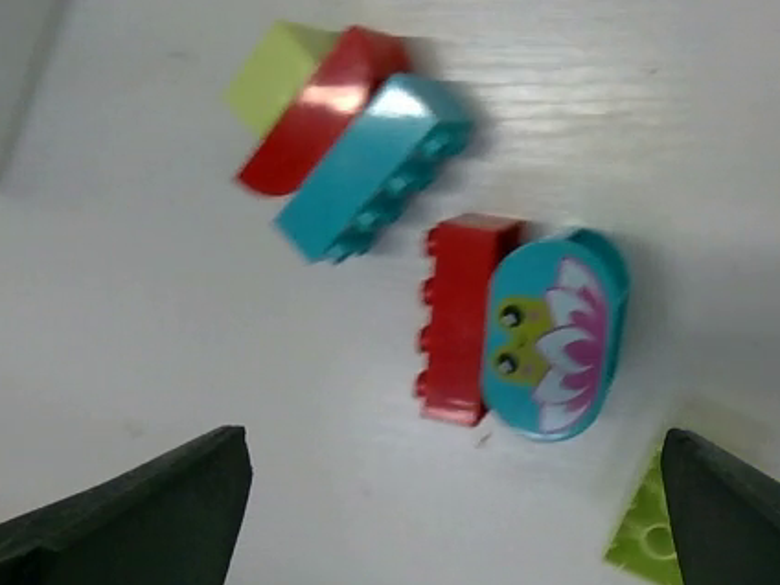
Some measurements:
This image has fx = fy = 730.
**Question:** From the camera's view, is it false that the yellow brick at 284,61 is to the left of the gripper?
**Answer:** No

**Question:** If I tell the robot to shift its gripper leftward in the camera frame, will that help it reach the yellow brick at 284,61?
**Answer:** Yes

